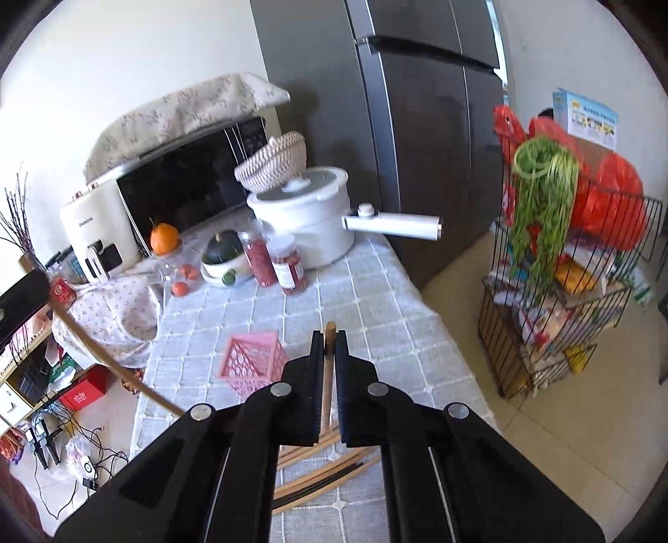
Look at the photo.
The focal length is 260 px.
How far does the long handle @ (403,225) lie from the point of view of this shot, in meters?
0.488 m from the camera.
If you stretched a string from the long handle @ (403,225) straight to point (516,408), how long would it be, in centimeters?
Estimated: 57.8 cm.
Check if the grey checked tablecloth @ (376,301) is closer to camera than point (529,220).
No
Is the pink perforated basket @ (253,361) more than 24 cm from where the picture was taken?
Yes
